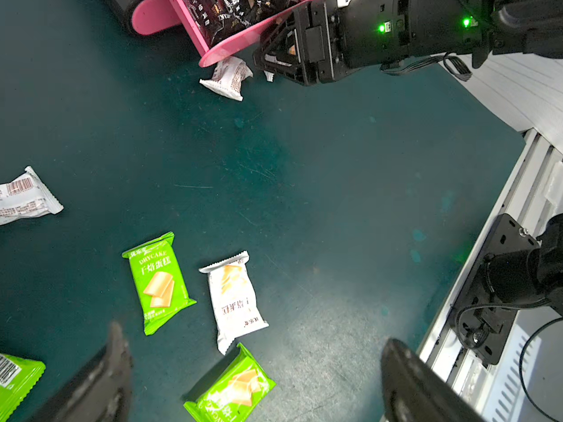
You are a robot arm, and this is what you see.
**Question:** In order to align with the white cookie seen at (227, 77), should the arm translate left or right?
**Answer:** left

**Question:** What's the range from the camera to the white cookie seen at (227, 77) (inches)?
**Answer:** 15.0

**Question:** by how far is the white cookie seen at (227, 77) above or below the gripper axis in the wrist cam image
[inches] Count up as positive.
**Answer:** 1.2

